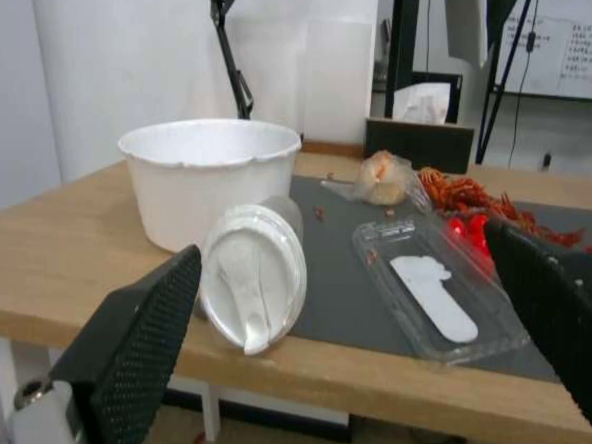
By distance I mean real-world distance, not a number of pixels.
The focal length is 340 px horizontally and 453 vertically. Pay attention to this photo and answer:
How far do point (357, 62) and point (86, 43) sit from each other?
0.76m

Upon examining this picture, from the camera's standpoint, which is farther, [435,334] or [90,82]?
[90,82]

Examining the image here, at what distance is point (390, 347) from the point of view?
0.952 ft

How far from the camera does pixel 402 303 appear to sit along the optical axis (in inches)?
13.18

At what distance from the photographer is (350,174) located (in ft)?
2.30

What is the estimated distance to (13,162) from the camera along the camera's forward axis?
945 millimetres

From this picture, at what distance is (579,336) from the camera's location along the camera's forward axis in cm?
7.4

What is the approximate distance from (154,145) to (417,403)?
0.42 meters

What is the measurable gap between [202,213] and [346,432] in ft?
3.15

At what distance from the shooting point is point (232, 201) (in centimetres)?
38.3

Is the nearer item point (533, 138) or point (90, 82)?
point (90, 82)

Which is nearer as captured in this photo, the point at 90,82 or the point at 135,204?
the point at 135,204

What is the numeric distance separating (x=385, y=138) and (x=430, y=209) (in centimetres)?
26.7

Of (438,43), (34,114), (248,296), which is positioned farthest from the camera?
(438,43)

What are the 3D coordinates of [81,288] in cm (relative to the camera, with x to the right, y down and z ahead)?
(-22.0, 5.1, 35.9)

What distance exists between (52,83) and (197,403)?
2.947ft

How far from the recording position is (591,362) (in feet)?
0.23

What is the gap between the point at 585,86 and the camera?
7.376 feet

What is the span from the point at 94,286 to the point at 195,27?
2.236 ft

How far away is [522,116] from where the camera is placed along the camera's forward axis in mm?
2549

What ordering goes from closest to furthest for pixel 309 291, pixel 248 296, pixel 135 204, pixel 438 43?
1. pixel 248 296
2. pixel 309 291
3. pixel 135 204
4. pixel 438 43

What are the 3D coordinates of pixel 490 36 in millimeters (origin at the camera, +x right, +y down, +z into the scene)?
(724, -518, 1218)

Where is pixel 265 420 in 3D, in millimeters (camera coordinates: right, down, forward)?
(-104, 511, 1181)
